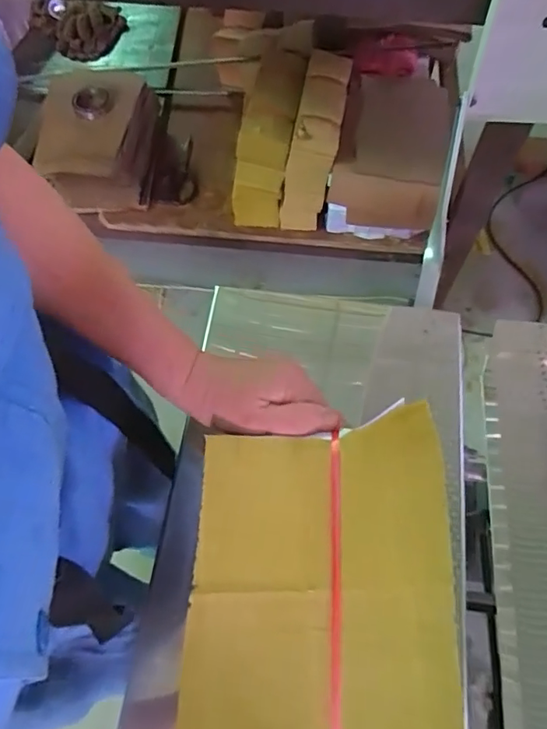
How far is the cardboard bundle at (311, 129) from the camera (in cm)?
101.9
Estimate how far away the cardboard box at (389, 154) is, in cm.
99.1
